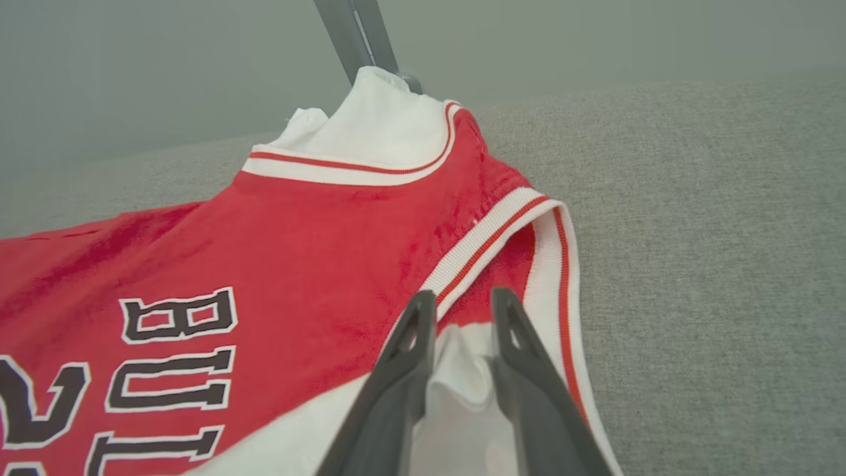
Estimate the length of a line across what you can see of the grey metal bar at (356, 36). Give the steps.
Physical size ≈ 7.2 cm
Edge pixels: (334, 47), (383, 24)
Size in pixels = √((383 − 334)² + (47 − 24)²) = 54 px
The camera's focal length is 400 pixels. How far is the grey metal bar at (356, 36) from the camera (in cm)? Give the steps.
Distance from the camera = focal length × physical size / size in pixels = 400 × 7.2 / 54 = 53.3 cm
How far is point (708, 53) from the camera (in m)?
0.48
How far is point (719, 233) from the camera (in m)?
0.17
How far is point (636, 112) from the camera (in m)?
0.23
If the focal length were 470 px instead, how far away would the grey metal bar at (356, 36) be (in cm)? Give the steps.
Distance from the camera = focal length × physical size / size in pixels = 470 × 7.2 / 54 = 62.7 cm
